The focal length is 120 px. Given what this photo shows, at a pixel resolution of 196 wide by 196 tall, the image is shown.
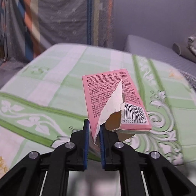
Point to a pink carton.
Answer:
[113,99]

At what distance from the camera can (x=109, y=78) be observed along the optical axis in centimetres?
12.5

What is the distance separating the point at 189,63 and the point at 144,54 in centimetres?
78.3

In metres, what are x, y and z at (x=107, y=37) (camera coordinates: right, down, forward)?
(0.117, -0.689, 1.238)

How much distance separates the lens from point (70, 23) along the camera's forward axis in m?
1.120

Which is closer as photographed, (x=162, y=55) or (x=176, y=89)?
(x=176, y=89)

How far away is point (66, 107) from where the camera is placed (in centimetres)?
26.3

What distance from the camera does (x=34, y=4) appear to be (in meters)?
0.952

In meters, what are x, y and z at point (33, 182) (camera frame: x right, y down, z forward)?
(-0.033, 0.045, 0.043)

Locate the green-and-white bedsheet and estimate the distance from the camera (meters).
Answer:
(36,105), 0.252 meters

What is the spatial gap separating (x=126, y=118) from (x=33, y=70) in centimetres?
38.1

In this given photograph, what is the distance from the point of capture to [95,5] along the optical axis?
3.157 feet

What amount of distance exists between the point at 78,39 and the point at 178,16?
1573 millimetres

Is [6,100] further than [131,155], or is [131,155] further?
[6,100]

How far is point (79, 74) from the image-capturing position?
14.41 inches

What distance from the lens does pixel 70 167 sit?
6.2 centimetres

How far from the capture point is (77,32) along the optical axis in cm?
118.1

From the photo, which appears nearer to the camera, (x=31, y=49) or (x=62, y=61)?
(x=62, y=61)

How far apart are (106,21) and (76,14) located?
0.337 metres
